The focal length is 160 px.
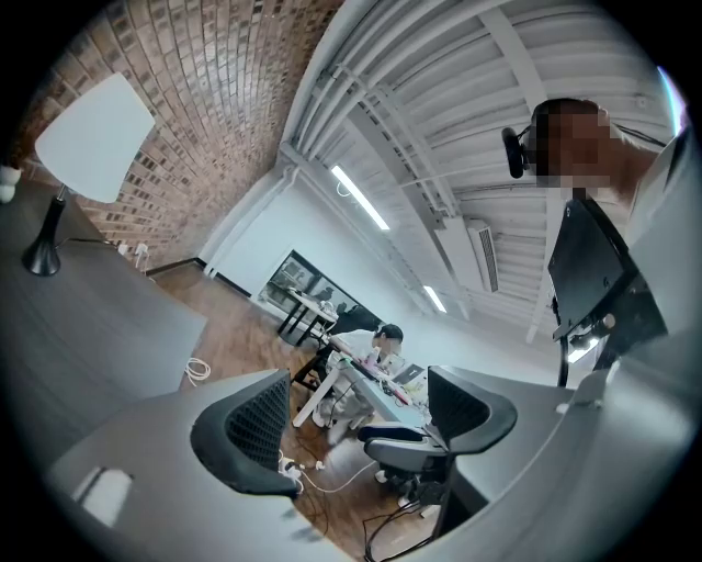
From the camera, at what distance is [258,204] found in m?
2.47

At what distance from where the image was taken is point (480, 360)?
3138 millimetres

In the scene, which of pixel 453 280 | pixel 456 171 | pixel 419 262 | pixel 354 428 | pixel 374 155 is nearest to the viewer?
pixel 456 171

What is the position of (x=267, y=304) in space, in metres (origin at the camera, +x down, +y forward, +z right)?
(0.427, 3.046, -1.758)

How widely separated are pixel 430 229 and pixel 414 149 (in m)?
1.19

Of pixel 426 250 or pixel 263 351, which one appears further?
pixel 426 250

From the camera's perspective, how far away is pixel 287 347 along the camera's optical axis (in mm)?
2345

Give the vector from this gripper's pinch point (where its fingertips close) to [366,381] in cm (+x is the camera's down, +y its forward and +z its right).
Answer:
(57.8, 86.1, 6.3)

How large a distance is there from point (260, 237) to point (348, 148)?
2085 millimetres

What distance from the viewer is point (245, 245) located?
2579mm

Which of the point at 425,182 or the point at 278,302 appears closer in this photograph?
the point at 425,182

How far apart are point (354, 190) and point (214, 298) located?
2453 mm

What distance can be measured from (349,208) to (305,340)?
2.67m

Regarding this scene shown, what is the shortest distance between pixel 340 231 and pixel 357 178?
3.803 feet

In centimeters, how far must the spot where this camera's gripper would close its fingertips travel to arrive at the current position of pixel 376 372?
120.1

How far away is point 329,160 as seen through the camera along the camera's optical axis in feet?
8.24

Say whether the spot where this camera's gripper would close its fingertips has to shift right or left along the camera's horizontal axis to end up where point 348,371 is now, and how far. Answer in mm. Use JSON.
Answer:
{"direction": "left", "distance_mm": 60}

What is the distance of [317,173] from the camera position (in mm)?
2437

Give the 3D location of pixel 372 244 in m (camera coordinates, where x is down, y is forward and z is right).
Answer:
(-0.803, 3.356, 0.343)

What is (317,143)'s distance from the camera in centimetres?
181.8

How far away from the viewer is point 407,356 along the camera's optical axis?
448.3 centimetres

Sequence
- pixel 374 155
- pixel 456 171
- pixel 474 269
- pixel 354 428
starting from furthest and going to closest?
pixel 474 269 > pixel 374 155 > pixel 354 428 > pixel 456 171

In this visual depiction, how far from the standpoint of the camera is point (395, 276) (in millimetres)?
4079

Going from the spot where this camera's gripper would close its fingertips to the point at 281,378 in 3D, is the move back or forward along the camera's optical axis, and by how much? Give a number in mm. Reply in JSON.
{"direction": "back", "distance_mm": 23}

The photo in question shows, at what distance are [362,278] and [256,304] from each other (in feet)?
7.86

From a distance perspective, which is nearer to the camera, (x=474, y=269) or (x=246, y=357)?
(x=246, y=357)

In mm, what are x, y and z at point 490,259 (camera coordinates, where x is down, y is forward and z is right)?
(-320, 1878, 1832)
